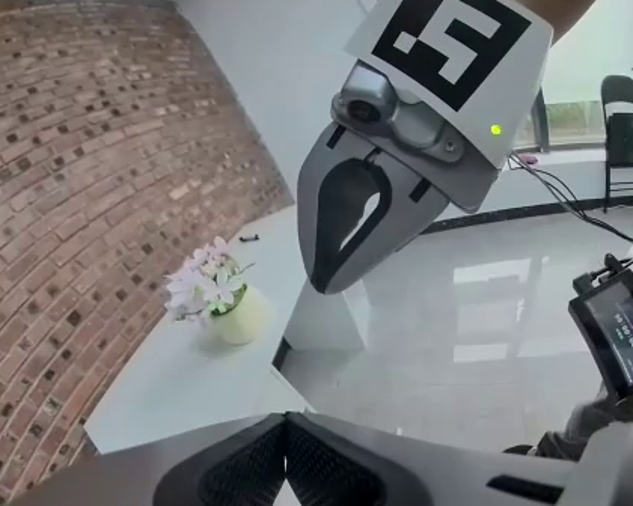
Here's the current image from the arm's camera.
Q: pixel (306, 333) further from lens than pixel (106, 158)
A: Yes
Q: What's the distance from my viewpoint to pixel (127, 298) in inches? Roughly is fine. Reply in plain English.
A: Estimated at 26 inches.
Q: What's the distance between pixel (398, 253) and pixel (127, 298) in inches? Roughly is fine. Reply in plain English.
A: Estimated: 69 inches.
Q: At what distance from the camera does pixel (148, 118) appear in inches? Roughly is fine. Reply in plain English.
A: Its depth is about 35 inches.
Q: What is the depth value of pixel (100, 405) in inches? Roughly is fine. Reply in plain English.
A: I'd say 16 inches.
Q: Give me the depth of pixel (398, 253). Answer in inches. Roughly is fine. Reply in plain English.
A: 70 inches from the camera.
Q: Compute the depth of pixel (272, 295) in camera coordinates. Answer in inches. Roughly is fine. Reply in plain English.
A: It's roughly 22 inches from the lens.
